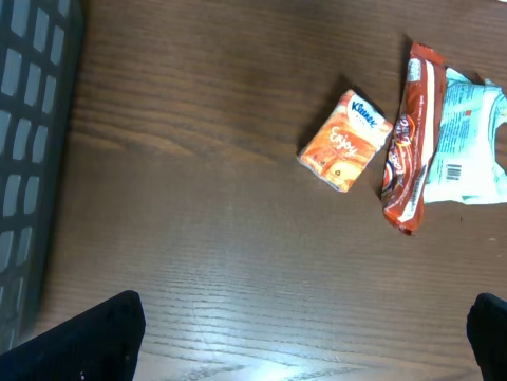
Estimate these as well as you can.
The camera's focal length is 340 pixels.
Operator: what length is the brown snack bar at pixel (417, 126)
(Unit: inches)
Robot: Somewhere around 6.4 inches.
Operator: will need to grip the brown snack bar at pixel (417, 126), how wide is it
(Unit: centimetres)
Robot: Maybe 3.8 centimetres.
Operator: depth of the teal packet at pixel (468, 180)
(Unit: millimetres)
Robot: 294 millimetres from the camera.
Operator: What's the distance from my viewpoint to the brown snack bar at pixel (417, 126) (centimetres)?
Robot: Its depth is about 29.7 centimetres.
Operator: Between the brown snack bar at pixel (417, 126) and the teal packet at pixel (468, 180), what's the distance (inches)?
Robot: Around 2.5 inches.
